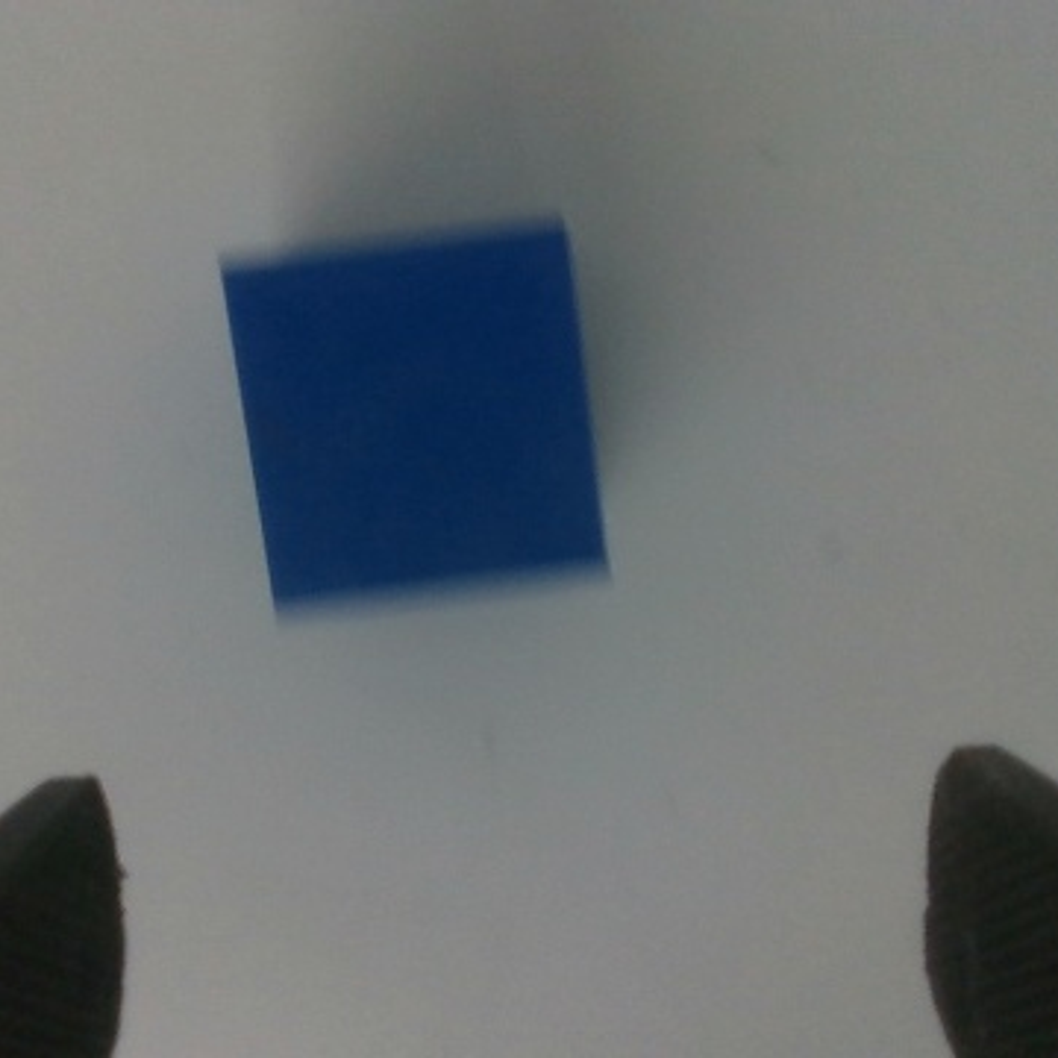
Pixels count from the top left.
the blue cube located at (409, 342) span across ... 4.7 cm
